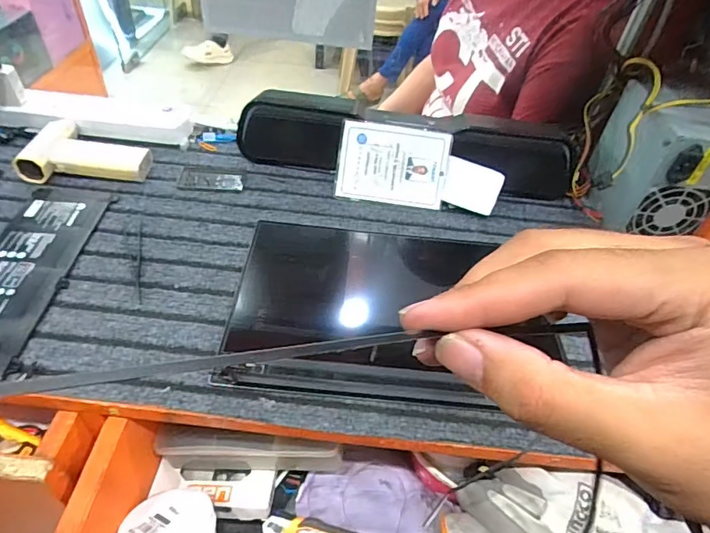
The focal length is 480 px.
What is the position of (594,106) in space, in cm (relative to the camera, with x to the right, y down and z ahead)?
(31.9, -21.3, 63.7)

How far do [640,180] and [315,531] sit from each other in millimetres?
502

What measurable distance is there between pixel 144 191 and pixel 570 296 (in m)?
0.557

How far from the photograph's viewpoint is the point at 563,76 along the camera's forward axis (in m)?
0.639

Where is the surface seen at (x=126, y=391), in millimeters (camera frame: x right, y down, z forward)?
(-190, 103, 394)

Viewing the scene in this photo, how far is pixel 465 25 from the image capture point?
80.8 cm

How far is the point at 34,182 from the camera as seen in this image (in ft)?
1.873

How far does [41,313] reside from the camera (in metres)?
0.440

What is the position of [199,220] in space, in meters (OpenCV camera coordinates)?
(-0.180, -0.053, 0.551)

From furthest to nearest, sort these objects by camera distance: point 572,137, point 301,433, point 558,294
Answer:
1. point 572,137
2. point 301,433
3. point 558,294

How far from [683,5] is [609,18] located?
80 millimetres

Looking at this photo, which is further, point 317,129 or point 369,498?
point 317,129

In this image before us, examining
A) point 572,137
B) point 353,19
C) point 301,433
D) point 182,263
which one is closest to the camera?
point 301,433

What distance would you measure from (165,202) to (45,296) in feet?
0.556

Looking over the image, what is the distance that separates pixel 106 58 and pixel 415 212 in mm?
2536

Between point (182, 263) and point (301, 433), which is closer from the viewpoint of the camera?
point (301, 433)

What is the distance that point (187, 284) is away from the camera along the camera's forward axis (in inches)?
19.04

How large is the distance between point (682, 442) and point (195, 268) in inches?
17.87

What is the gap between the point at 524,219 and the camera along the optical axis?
59.7 cm

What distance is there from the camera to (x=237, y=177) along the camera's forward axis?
61.5cm

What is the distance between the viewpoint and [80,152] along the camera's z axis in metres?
0.583

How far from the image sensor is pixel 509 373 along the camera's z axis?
13.8 centimetres

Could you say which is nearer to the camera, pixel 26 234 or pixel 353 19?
pixel 26 234
